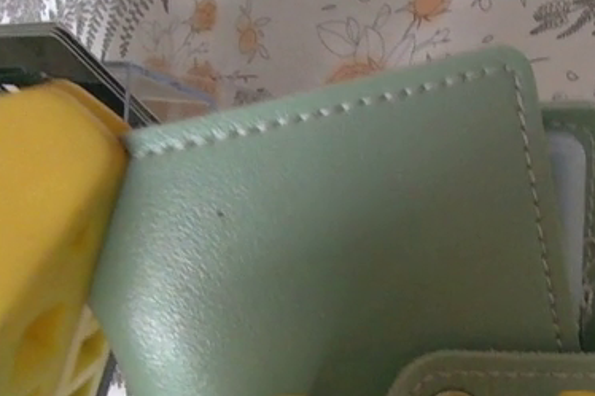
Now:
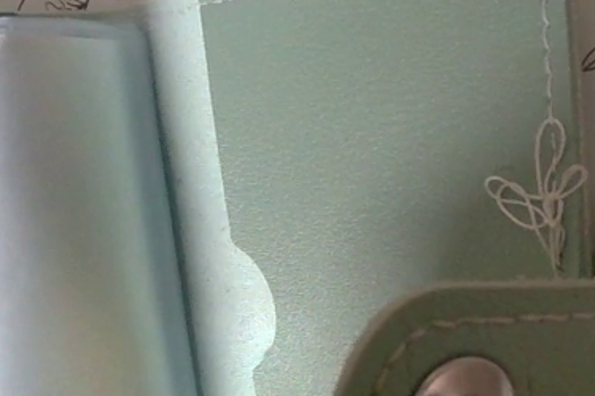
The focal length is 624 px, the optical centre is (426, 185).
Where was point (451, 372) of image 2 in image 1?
moved
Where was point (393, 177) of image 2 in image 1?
out of view
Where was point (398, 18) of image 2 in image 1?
out of view
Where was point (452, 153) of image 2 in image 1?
out of view
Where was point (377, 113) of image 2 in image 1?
out of view
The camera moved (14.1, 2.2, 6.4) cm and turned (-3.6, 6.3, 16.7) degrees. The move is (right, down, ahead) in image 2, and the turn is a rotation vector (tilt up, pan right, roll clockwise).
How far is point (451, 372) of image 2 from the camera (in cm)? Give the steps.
Same point in image 1: it moved, so can't triangulate
Estimated depth: about 5.1 cm
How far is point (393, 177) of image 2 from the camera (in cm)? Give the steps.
Same point in image 1: out of view, so can't triangulate
Estimated depth: about 8.4 cm
